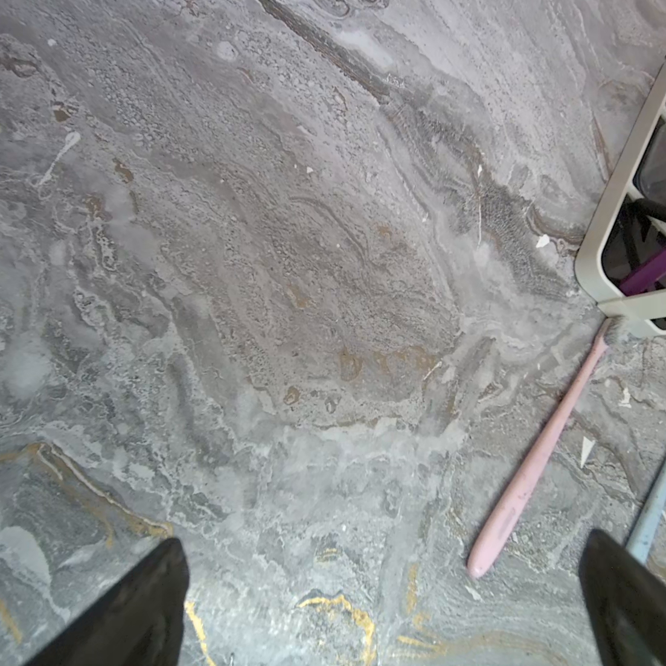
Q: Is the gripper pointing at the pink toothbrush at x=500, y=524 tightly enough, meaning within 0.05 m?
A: no
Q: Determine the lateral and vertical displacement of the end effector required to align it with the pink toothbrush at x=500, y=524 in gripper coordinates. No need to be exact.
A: It's 7 cm right and 11 cm down.
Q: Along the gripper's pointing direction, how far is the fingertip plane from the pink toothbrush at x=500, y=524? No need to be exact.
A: Something like 9 cm.
